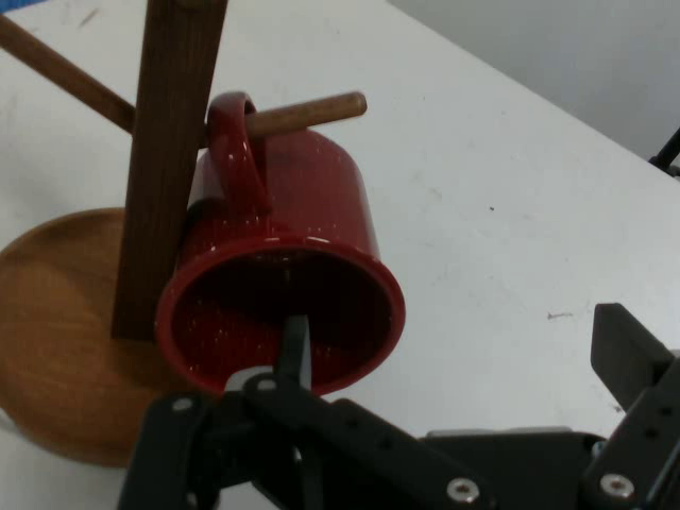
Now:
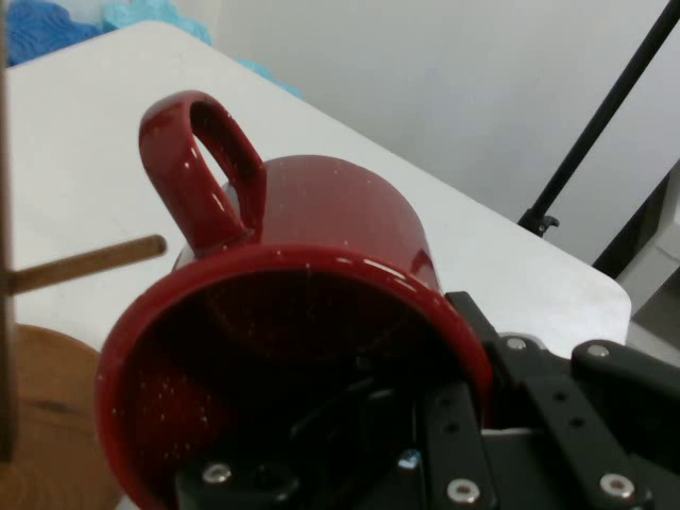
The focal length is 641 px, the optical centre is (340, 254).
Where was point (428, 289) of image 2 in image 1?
moved
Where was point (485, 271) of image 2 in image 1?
[624, 206]
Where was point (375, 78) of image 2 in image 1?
[484, 15]
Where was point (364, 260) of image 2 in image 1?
moved
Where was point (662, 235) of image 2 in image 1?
out of view
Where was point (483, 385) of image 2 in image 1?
moved
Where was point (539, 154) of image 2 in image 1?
[658, 103]
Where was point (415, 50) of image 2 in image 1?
out of view
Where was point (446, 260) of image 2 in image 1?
[582, 193]
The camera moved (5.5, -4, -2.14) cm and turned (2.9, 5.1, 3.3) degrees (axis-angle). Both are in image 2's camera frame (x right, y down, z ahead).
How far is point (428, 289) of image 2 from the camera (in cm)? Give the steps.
In image 1: it moved, so can't triangulate
Depth by eye ≈ 13.5 cm
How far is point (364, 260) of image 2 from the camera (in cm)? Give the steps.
In image 1: it moved, so can't triangulate
Depth by eye ≈ 13.1 cm
